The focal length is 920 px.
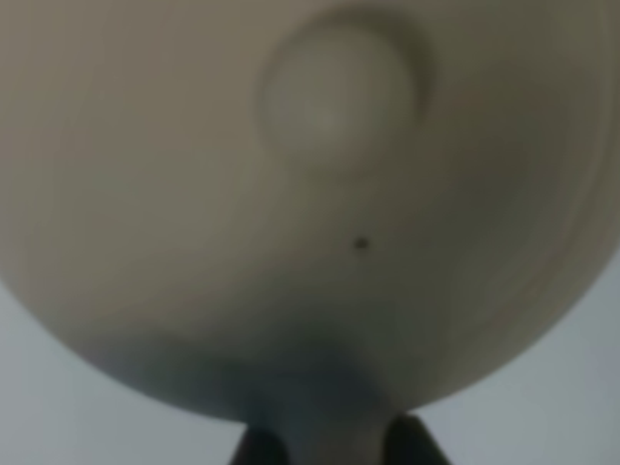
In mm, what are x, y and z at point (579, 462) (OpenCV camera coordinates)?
(71, 60, 248)

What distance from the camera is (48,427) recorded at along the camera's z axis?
213 millimetres

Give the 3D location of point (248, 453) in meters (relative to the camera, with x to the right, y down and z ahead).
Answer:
(-0.007, 0.025, 0.106)

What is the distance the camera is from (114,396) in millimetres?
214

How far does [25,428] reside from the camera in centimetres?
21.2

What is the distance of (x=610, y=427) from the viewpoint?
0.810 feet

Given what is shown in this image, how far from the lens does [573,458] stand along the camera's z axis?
24.7 centimetres

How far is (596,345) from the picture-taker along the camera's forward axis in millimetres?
240

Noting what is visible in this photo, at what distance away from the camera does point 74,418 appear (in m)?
0.213

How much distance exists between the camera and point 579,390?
242mm

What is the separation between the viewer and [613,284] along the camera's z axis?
0.237m

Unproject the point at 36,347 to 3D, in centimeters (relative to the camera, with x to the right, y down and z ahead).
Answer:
(-6.2, 2.6, 20.8)
